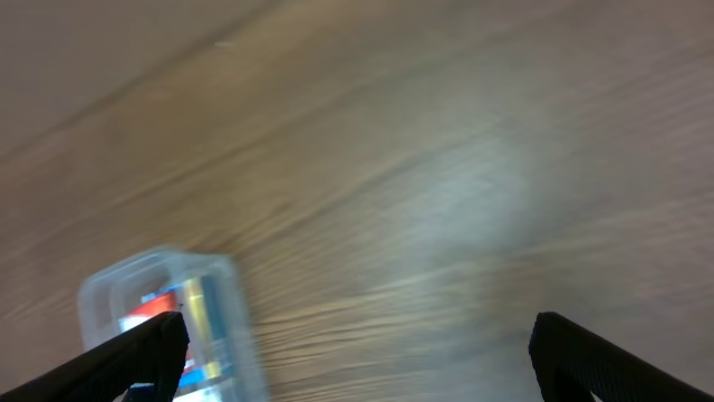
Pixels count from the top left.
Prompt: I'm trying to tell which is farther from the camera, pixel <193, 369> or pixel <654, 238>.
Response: pixel <193, 369>

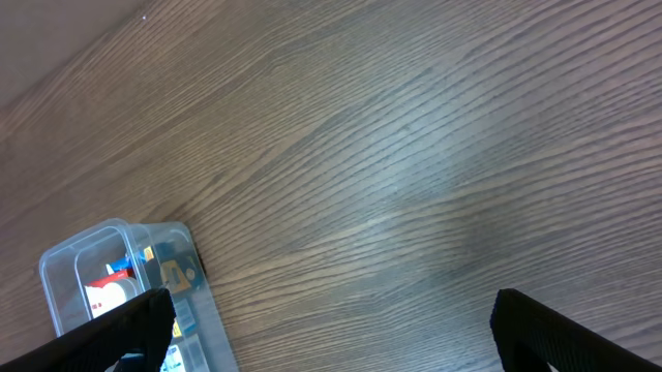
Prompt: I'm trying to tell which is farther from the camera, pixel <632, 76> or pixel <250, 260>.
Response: pixel <250, 260>

